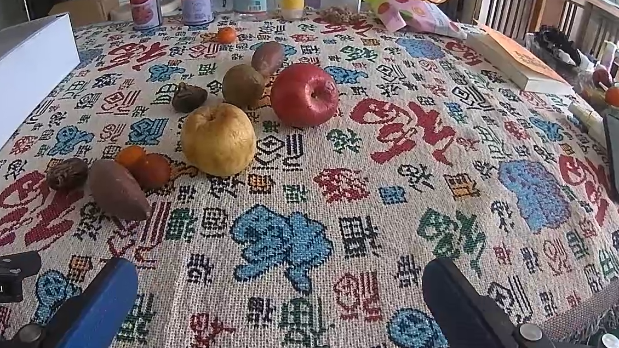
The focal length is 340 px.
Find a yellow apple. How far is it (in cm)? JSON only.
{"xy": [219, 140], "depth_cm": 26.5}
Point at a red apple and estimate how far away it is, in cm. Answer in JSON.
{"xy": [304, 98], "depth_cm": 31.6}
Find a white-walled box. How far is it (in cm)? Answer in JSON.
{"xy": [21, 78], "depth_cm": 35.7}
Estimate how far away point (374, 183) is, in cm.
28.9
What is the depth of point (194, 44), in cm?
54.5
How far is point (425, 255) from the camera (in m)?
0.229
